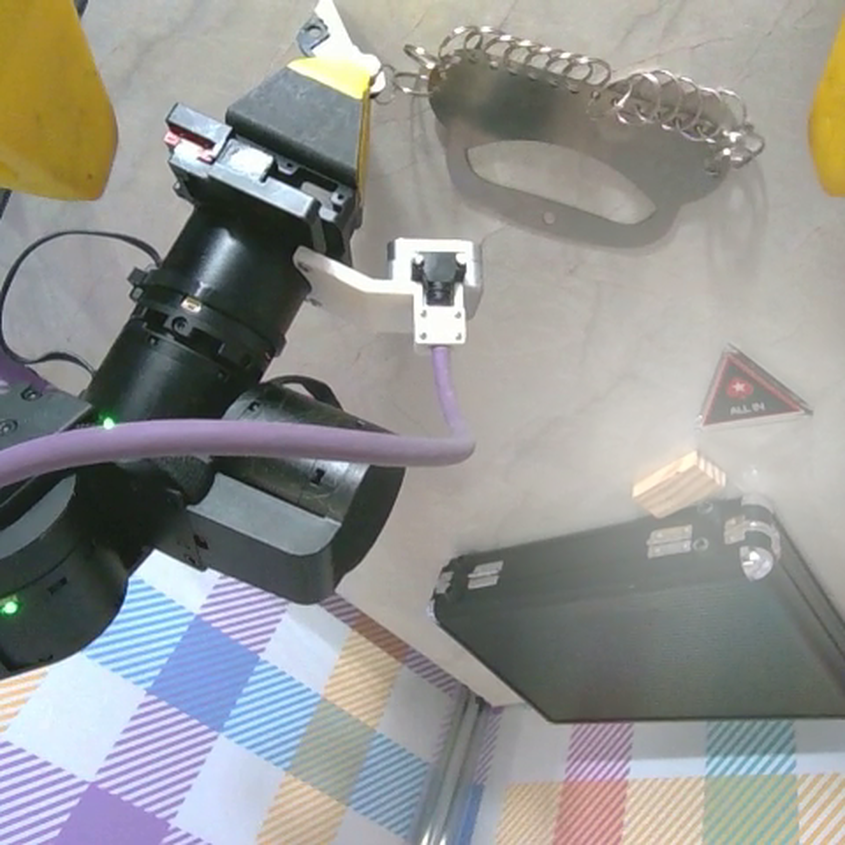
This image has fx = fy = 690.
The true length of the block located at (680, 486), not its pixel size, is 61mm.
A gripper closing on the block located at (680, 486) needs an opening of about 33mm.
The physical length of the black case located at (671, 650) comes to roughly 318mm.
